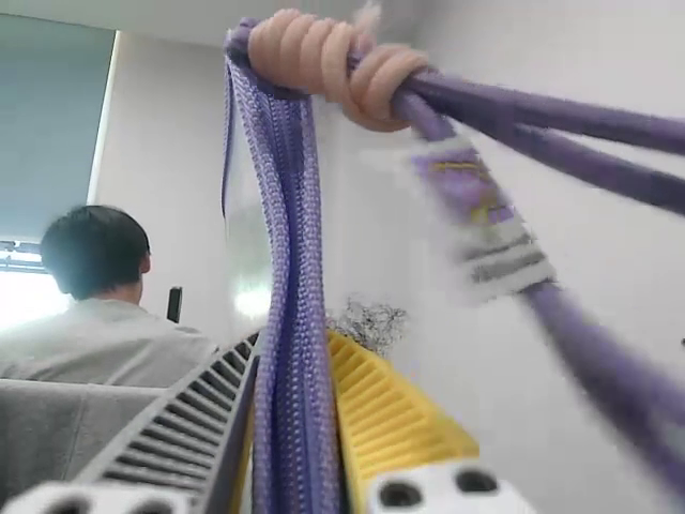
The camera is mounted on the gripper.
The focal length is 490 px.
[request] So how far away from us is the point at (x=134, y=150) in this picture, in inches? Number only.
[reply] 75.8
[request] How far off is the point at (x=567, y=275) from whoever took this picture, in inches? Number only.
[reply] 36.9
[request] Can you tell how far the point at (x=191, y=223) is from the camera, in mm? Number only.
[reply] 1942
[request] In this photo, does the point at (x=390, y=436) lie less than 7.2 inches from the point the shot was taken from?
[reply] Yes
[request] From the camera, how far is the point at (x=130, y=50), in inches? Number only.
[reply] 77.5
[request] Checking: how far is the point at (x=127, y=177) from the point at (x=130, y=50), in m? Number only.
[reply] 0.524
